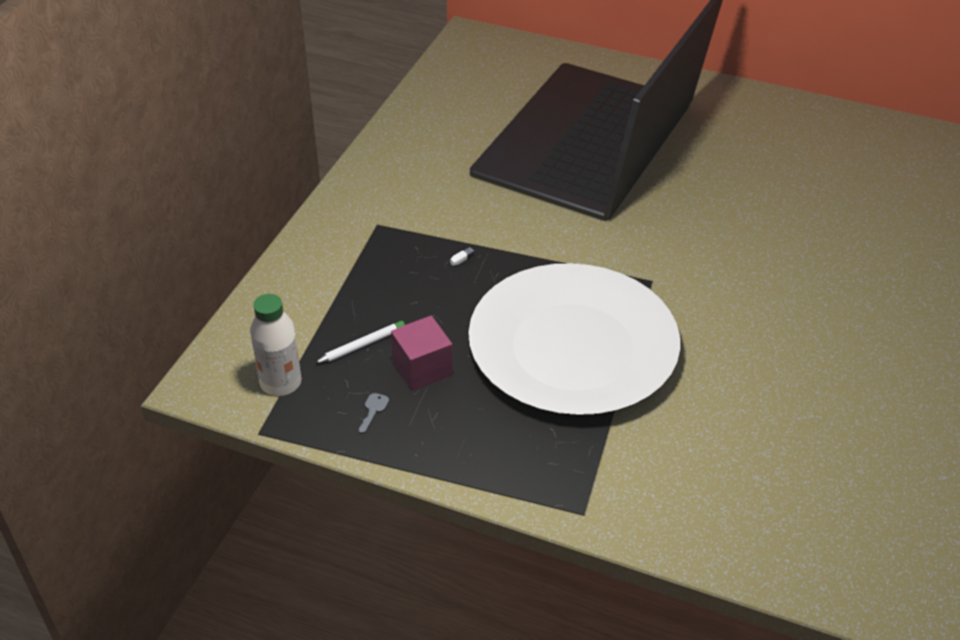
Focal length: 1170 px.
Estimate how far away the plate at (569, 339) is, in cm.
133.2
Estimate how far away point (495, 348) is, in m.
1.334
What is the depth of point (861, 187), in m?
1.571
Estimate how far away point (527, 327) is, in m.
1.369
